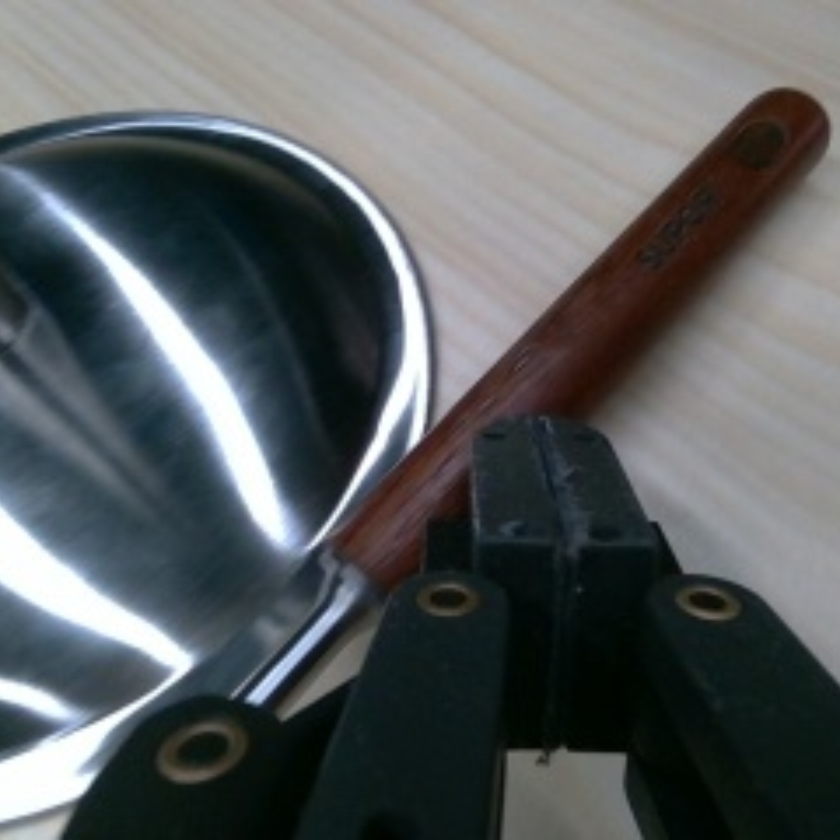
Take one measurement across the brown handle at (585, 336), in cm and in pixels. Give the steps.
True span ≈ 1.7 cm
Endpoints: (554, 307), (622, 372)
Span in the image = √((622 - 554)² + (372 - 307)²) = 94 px
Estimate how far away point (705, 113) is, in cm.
16.8
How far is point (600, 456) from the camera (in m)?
0.089
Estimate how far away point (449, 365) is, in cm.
14.2
